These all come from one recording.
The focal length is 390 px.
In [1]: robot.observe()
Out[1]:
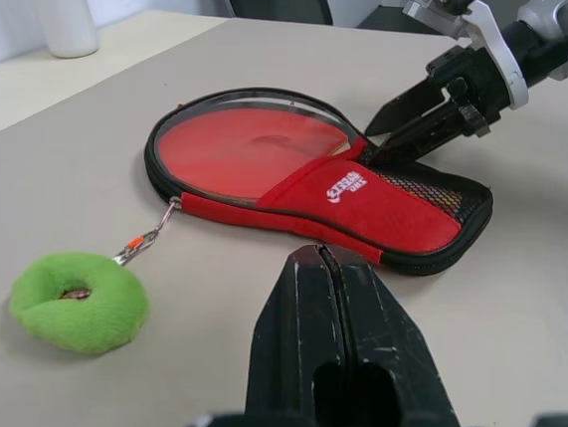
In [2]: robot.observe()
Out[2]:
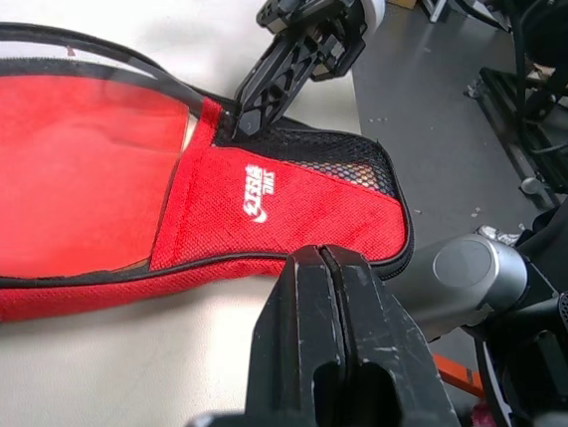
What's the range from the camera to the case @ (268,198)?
8.2 inches
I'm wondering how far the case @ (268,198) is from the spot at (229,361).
3.3 inches
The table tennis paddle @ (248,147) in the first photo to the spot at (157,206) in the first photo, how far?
3.6 inches
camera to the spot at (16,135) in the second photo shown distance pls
8.0 inches
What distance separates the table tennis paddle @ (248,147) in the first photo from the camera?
13.2 inches
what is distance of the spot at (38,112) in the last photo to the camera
8.4 inches
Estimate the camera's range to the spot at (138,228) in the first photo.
10.9 inches
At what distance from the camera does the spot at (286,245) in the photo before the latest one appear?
10.1 inches
